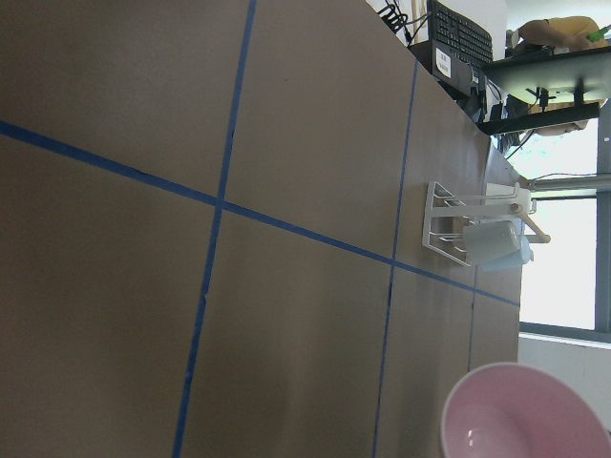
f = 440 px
Is it the spot at [328, 99] or the spot at [96, 135] that's closer to the camera? Answer: The spot at [96, 135] is the nearer one.
The spot at [495, 171] is how far from the camera? Answer: Estimated at 121.2 cm.
How far off is the spot at [443, 281] from whoever took this picture? Answer: That's 94.8 cm.
Quick one: depth of the spot at [134, 196]? Answer: 42.0 cm.
Need the farther of the spot at [186, 84] and the spot at [439, 151] from the camera. Answer: The spot at [439, 151] is farther.
Q: distance between the spot at [134, 196] and the spot at [96, 135]? Answer: 6.2 cm
